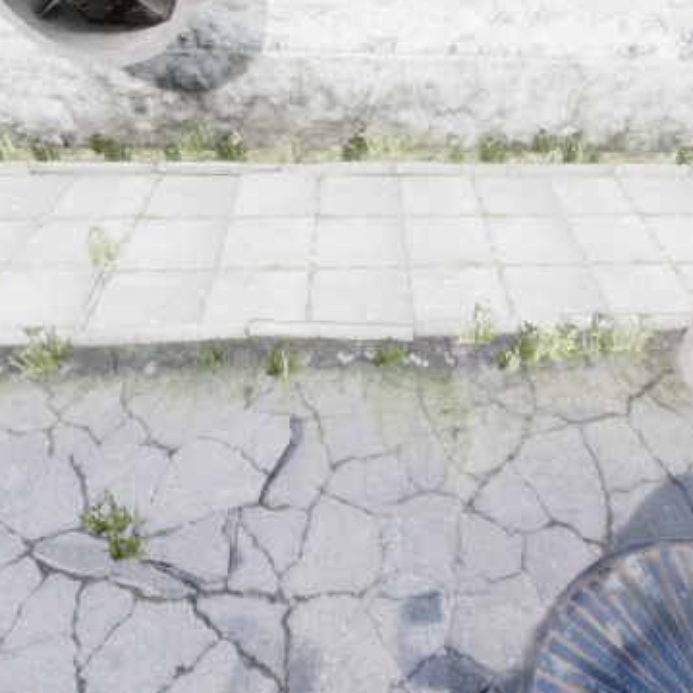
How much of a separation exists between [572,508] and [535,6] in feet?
19.8

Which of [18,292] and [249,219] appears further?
[249,219]

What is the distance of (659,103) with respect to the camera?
306 inches

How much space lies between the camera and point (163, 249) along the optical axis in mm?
6920

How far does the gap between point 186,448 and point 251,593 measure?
1261mm

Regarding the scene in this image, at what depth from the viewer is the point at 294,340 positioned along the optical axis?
5.83 meters

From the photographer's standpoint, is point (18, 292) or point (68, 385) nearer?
point (68, 385)

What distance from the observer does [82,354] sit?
5844 millimetres

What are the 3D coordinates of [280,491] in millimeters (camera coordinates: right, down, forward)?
(-427, 1006, 4731)

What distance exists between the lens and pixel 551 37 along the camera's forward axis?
7246 mm

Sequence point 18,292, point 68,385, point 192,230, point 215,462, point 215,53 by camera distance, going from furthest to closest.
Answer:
1. point 215,53
2. point 192,230
3. point 18,292
4. point 68,385
5. point 215,462

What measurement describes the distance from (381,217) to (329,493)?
370 cm

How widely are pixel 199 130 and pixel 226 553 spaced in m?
5.86

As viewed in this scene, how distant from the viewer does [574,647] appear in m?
2.97

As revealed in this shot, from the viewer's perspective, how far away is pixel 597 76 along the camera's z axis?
7.56 metres

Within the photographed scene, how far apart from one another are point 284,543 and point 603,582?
213 cm

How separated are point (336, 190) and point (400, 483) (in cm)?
429

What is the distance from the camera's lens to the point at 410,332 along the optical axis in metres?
5.68

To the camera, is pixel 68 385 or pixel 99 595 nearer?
pixel 99 595

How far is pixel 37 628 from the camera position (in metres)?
4.21

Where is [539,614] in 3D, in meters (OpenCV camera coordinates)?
(1.24, 1.67, 3.97)

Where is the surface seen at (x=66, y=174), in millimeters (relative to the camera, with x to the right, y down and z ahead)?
(-3410, -2198, 8143)

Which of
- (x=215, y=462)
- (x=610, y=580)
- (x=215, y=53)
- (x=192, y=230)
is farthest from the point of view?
(x=215, y=53)
